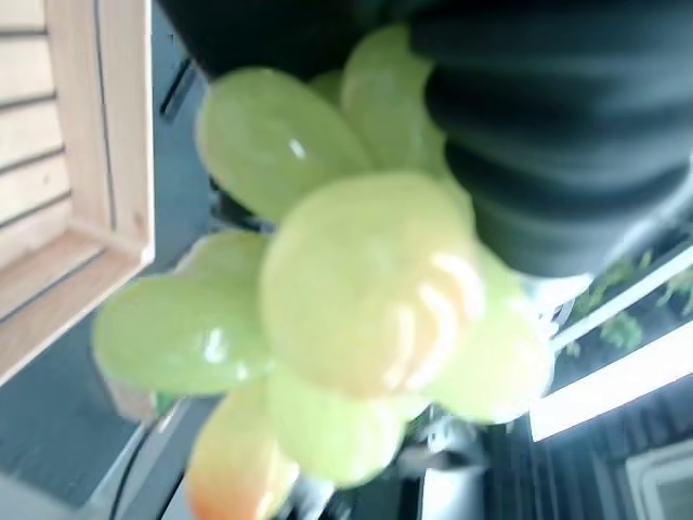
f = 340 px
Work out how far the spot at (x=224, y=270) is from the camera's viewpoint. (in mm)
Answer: 69
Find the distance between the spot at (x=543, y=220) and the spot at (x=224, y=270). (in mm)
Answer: 62
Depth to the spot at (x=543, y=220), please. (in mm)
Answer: 62
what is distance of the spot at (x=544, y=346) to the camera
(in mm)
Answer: 71
